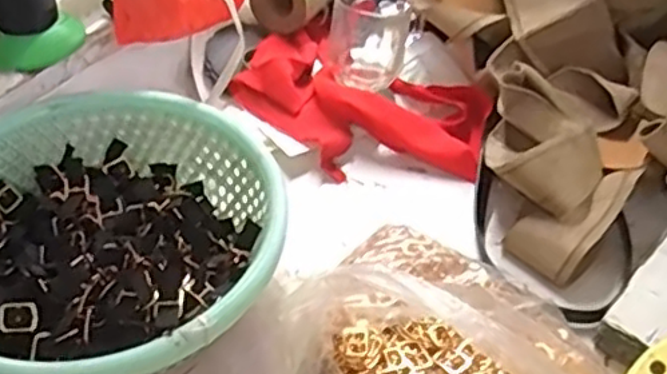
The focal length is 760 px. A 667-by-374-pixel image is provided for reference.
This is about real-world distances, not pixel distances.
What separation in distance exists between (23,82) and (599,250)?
49.2cm

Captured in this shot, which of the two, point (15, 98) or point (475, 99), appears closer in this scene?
point (15, 98)

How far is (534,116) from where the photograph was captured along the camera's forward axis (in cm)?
64.8

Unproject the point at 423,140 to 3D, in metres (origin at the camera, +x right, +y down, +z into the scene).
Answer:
(0.078, -0.040, 0.676)

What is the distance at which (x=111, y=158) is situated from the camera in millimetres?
635

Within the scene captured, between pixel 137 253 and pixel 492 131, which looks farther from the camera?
pixel 492 131

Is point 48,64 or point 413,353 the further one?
point 48,64

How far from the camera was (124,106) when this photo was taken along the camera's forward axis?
62.2 centimetres

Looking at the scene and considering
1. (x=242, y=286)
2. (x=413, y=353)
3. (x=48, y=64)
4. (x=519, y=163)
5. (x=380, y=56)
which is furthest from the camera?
(x=380, y=56)

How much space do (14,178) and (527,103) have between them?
16.78 inches

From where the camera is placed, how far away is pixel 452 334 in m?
0.548

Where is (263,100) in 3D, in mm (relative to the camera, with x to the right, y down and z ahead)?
(-67, -82, 728)

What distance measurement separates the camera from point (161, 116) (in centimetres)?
62.3

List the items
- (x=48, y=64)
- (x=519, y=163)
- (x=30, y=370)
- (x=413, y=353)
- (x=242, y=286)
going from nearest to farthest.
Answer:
(x=30, y=370), (x=242, y=286), (x=413, y=353), (x=519, y=163), (x=48, y=64)

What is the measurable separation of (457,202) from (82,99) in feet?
1.068

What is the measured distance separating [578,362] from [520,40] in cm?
29.0

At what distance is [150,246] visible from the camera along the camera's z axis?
0.523 m

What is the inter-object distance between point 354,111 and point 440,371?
255mm

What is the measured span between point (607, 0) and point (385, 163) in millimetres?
237

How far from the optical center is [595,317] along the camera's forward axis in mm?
553

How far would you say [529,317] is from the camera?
549 millimetres

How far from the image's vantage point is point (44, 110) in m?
0.613

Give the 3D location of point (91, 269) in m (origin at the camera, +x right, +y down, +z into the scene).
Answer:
(-0.165, 0.056, 0.511)
